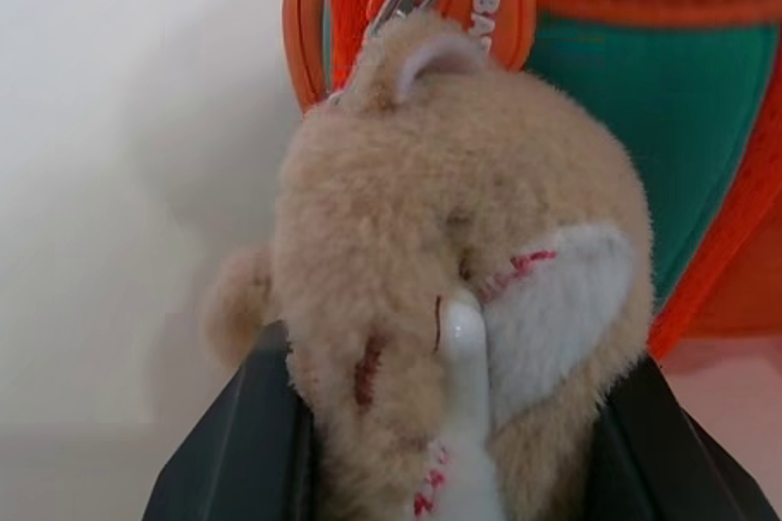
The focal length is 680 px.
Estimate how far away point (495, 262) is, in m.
0.068
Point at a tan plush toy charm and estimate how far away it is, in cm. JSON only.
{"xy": [451, 272], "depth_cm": 6.8}
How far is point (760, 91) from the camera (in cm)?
8.5
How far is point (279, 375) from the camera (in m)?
0.069
